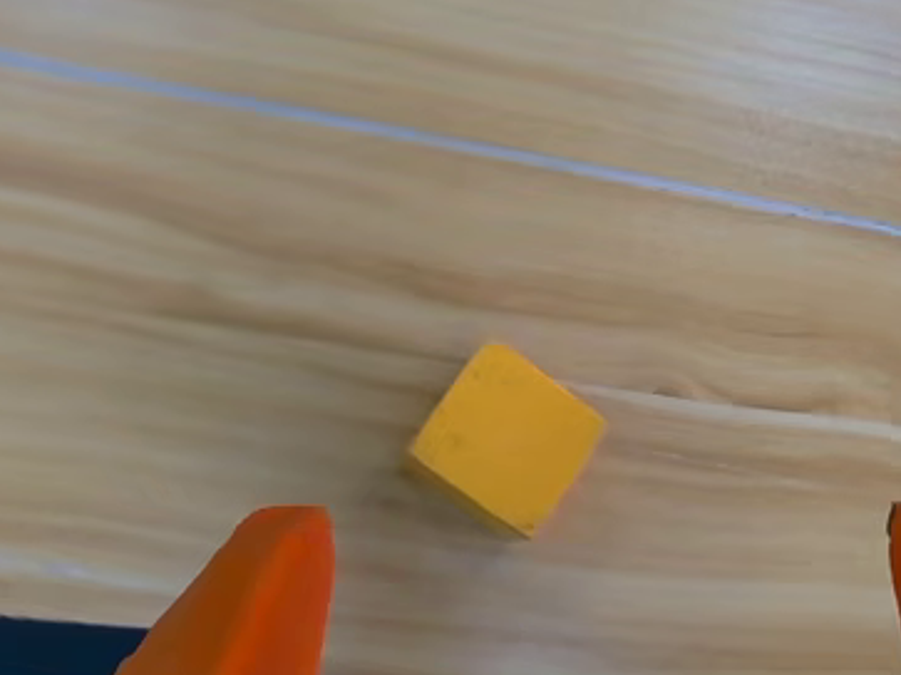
The width across the yellow cube @ (505, 445) works out to 4.0cm.
The camera sees the yellow cube @ (505, 445) at a depth of 25.6cm.
